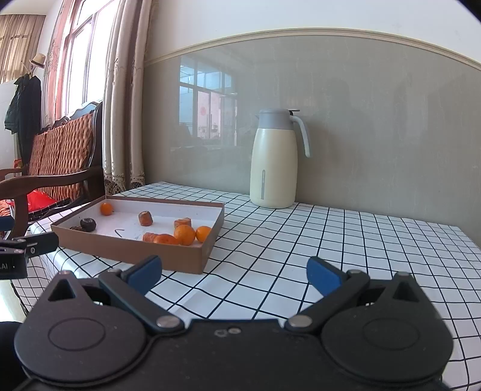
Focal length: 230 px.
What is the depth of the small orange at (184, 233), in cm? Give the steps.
Actual size ≈ 3.9 cm
Edges: (178, 226), (192, 243)
Size in the image = sqrt((192 - 178)^2 + (243 - 226)^2) = 22 px
Distance from the camera = focal length * actual size / size in the image = 230 * 3.9 / 22 = 40.8 cm
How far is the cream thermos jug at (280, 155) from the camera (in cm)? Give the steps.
Actual size ≈ 26.8 cm
Edges: (275, 208), (285, 109)
Size in the image = sqrt((285 - 275)^2 + (208 - 109)^2) = 100 px
Distance from the camera = focal length * actual size / size in the image = 230 * 26.8 / 100 = 61.6 cm
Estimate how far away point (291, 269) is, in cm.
33.7
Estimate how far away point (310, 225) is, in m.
0.501
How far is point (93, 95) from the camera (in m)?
1.223
